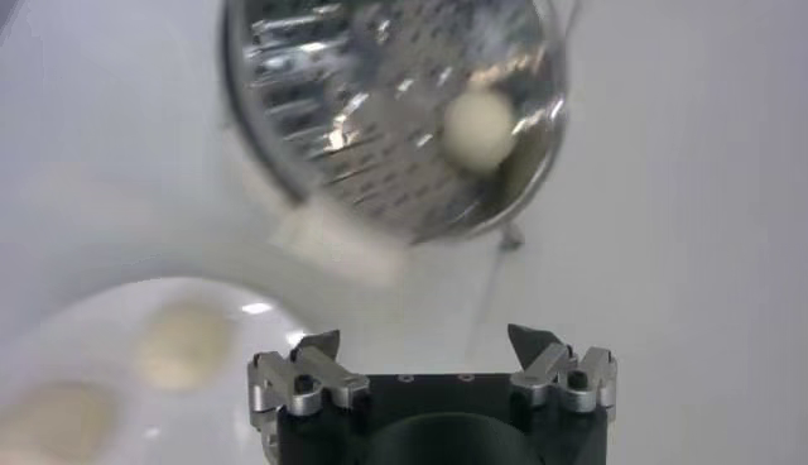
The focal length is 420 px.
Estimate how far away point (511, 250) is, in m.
0.623
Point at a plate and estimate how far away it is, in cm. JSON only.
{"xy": [114, 316], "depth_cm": 37.8}
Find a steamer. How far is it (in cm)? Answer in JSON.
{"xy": [368, 102], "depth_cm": 36.9}
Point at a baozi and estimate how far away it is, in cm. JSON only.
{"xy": [479, 123], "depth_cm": 39.9}
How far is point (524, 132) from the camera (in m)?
0.403
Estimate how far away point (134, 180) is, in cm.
40.6
